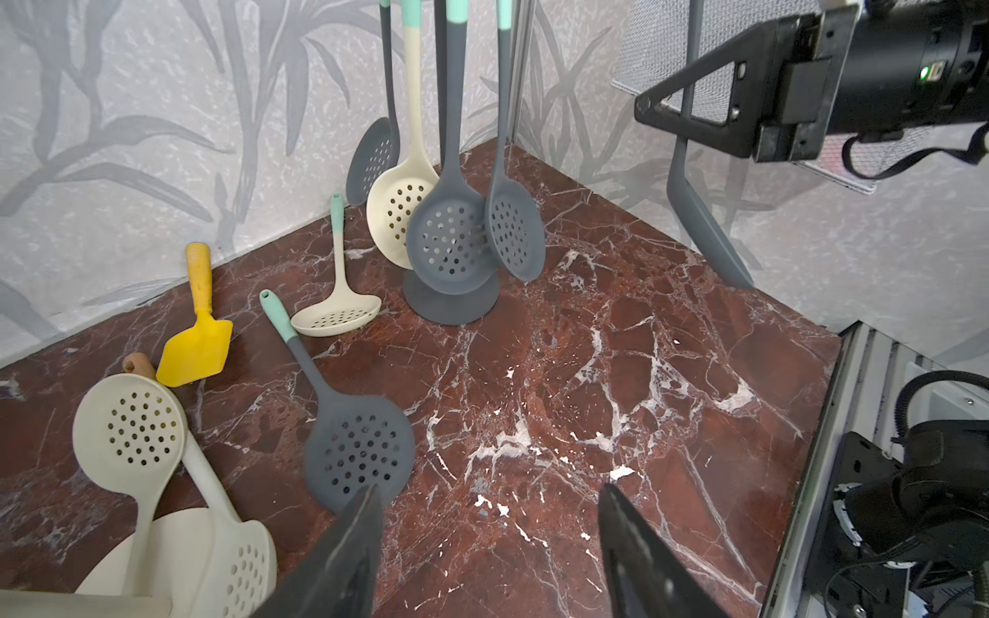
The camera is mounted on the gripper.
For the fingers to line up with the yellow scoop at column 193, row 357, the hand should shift 0.335m to the left.
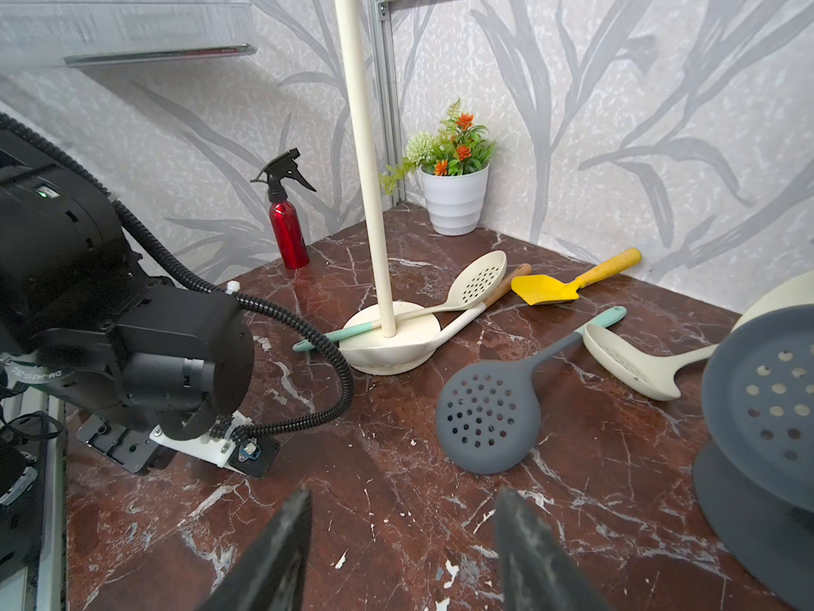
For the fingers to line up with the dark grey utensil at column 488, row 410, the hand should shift 0.081m to the right.
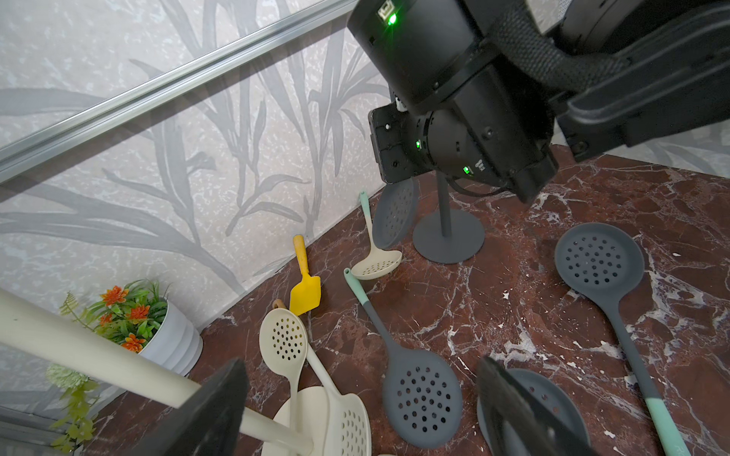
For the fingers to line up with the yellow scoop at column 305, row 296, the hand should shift 0.115m to the left.
